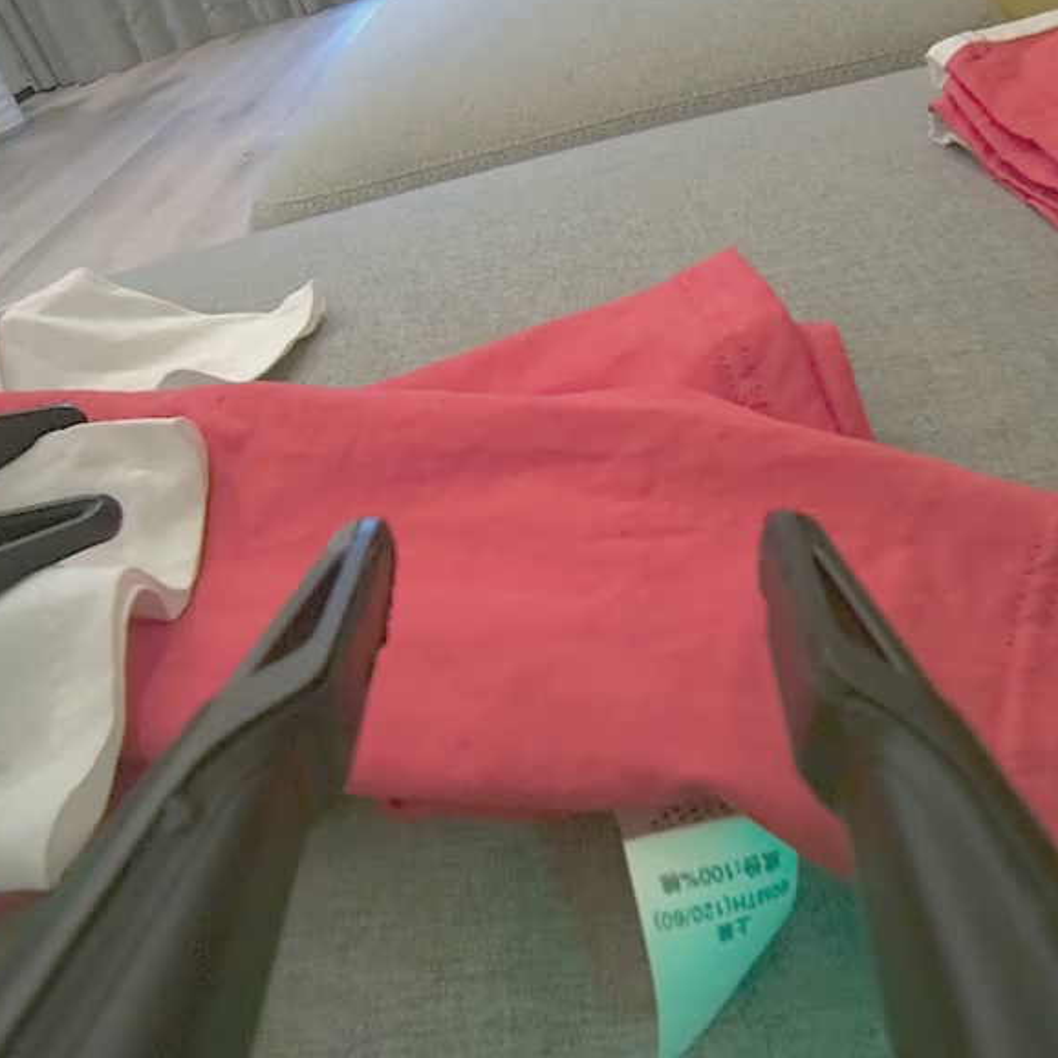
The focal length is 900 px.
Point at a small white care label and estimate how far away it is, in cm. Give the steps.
Pixel: (712, 868)
Edges: (642, 935), (790, 910)
Size in the image = √((790 - 642)² + (935 - 910)²) = 150 px
Physical size ≈ 2.3 cm
Depth = focal length · physical size / size in the image = 900 · 2.3 / 150 = 13.8 cm
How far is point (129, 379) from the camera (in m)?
0.306
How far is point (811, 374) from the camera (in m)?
0.193
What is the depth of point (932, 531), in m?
0.159
